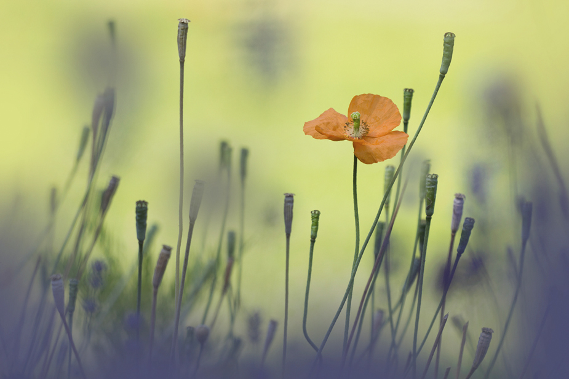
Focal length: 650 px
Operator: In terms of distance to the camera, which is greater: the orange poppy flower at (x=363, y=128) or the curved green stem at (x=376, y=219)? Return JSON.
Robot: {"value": "orange poppy flower"}
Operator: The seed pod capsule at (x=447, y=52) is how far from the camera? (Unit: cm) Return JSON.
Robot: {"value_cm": 30}
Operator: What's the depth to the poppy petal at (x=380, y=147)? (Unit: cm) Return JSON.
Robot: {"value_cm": 32}
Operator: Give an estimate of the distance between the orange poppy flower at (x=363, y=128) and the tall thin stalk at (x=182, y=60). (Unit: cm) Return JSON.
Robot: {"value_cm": 11}
